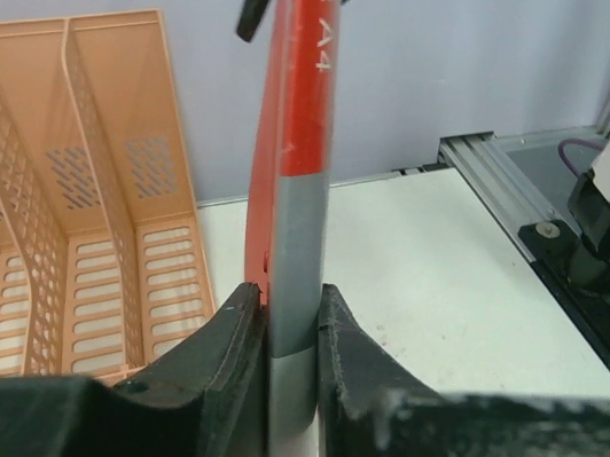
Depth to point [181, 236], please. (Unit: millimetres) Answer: 632 millimetres
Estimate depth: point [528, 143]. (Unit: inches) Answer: 31.4 inches
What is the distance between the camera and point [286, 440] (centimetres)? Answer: 11.6 centimetres
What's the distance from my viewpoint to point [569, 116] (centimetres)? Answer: 82.6 centimetres
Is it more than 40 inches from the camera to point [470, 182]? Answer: nope
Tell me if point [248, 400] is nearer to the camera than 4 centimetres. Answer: nope
